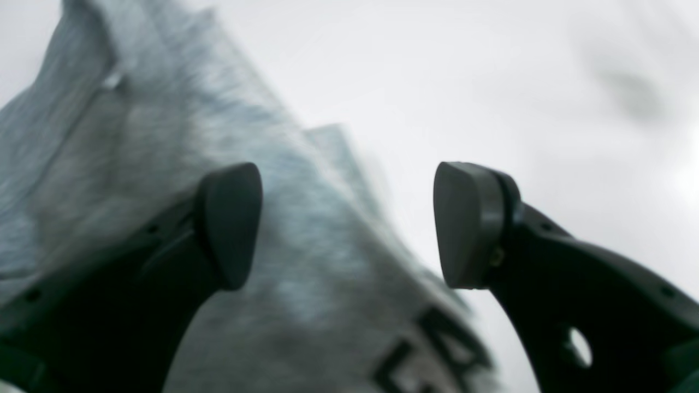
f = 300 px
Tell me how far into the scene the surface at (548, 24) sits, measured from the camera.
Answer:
about 0.204 metres
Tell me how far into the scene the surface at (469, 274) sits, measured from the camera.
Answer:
about 0.082 metres
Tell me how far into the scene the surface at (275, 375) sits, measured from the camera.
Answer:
about 0.136 metres
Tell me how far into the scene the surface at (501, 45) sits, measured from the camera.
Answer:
about 0.195 metres
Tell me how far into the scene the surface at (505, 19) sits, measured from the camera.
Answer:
about 0.200 metres
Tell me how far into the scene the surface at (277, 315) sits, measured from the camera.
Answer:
about 0.135 metres
